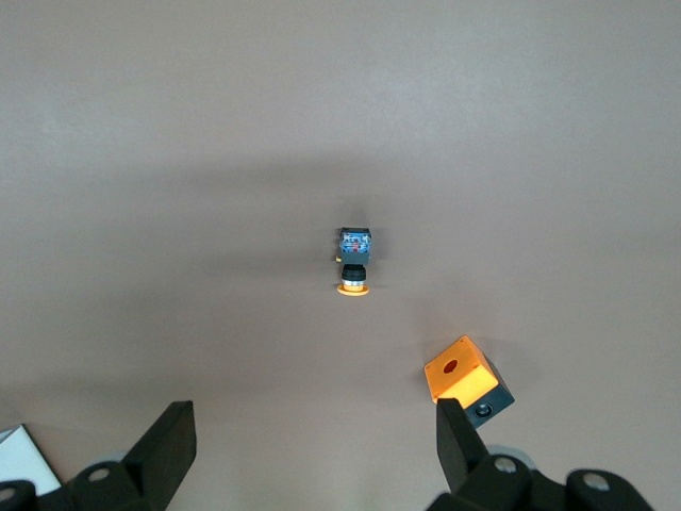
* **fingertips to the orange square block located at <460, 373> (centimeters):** 36
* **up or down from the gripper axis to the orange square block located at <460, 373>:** down
